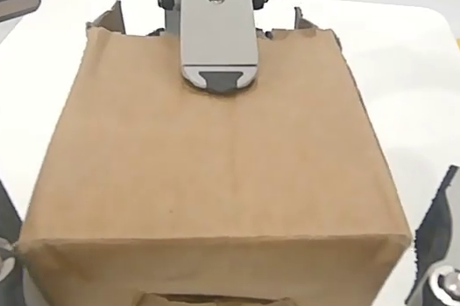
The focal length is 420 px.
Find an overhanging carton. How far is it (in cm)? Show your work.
Location: (193, 226)
Edges: (38, 181), (405, 217)
Size in the image = √((405 − 38)² + (217 − 181)²) = 369 px
Real size ≈ 7.9 cm
Depth = focal length × real size ÷ size in the image = 420 × 7.9 ÷ 369 = 9.0 cm
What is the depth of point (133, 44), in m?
0.12
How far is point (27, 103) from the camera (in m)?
0.46
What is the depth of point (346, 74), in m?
0.12
